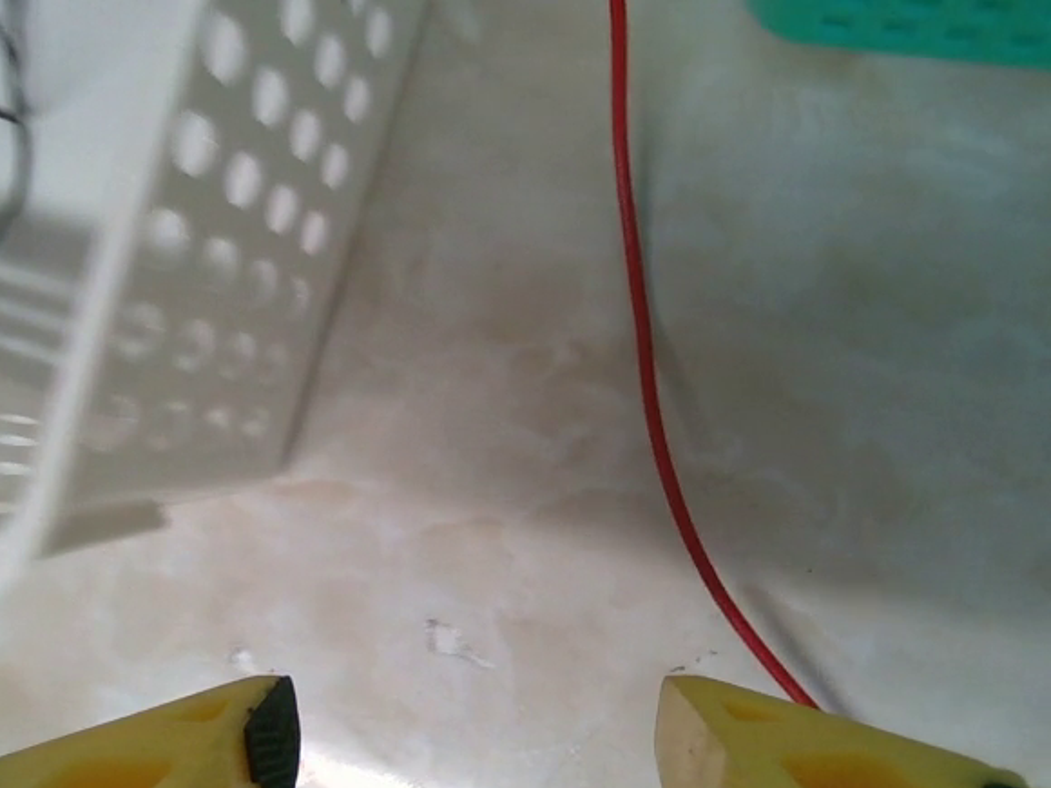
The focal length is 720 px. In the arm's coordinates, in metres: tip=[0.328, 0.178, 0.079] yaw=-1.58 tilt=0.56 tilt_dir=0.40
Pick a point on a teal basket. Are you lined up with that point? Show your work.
Teal basket: at (988, 31)
Going straight down, the gripper lands at: (546, 616)
Error right in the image: about 0.088 m
Error up in the image: about 0.118 m
Image right, in the arm's axes = (cos(yaw), sin(yaw)) = (cos(-1.58), sin(-1.58)) = (-0.009, -1.000)
Image up, in the arm's axes = (-sin(yaw), cos(yaw)) = (1.000, -0.009)
Move = error right * image right + error up * image up = 0.088 * (-0.009, -1.000) + 0.118 * (1.000, -0.009) = (0.117, -0.089) m
New position = tip + move = (0.328, 0.178) + (0.117, -0.089) = (0.445, 0.089) m
Distance to move = sqrt(0.117^2 + (-0.089)^2) = 0.147 m
Lined up (within 0.02 m)? 0.147 >= 0.02, so no
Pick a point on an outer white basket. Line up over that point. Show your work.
Outer white basket: at (127, 354)
Going straight down, the gripper lands at: (546, 616)
Error right in the image: about -0.048 m
Error up in the image: about 0.048 m
Image right, in the arm's axes = (cos(yaw), sin(yaw)) = (cos(-1.58), sin(-1.58)) = (-0.009, -1.000)
Image up, in the arm's axes = (-sin(yaw), cos(yaw)) = (1.000, -0.009)
Move = error right * image right + error up * image up = -0.048 * (-0.009, -1.000) + 0.048 * (1.000, -0.009) = (0.048, 0.048) m
New position = tip + move = (0.328, 0.178) + (0.048, 0.048) = (0.376, 0.226) m
Distance to move = sqrt(0.048^2 + 0.048^2) = 0.068 m
Lined up already (within 0.02 m)? 0.068 >= 0.02, so no
